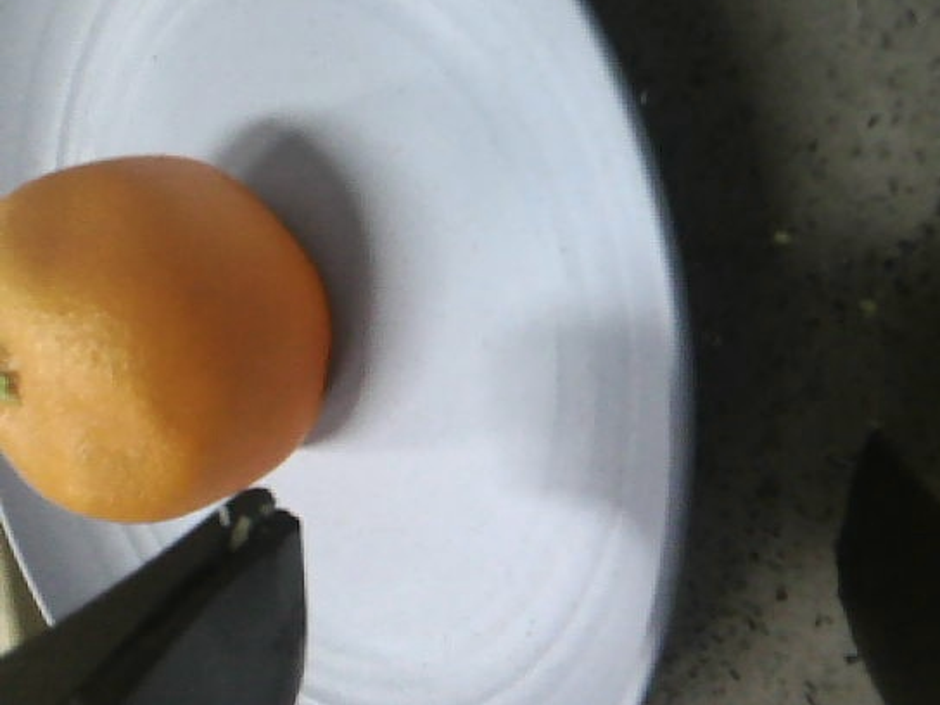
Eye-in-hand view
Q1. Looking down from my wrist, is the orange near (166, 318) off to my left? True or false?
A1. true

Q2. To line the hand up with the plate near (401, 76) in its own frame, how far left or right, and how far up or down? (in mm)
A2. To line the gripper up with the plate near (401, 76) in its own frame, it should move 33mm left and 55mm up.

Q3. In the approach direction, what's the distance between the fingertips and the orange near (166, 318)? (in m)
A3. The remaining forward travel before the fingers are even with the orange near (166, 318) is 0.045m.

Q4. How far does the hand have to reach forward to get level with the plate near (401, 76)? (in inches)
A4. The plate near (401, 76) lies ahead of the gripper tips, along the gripper axis, by 3.1in.

